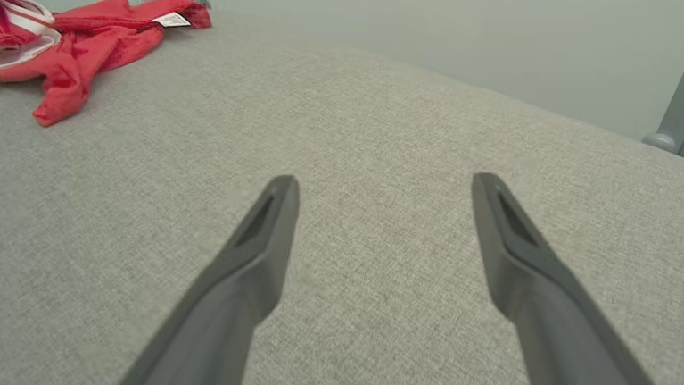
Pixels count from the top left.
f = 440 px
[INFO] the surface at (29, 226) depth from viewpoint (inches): 9.3
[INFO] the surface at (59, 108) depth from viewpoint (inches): 12.1
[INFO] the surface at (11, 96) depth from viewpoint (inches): 13.7
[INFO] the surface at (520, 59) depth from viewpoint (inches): 23.4
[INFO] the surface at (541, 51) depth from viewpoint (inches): 22.4
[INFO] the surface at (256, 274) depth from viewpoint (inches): 3.2
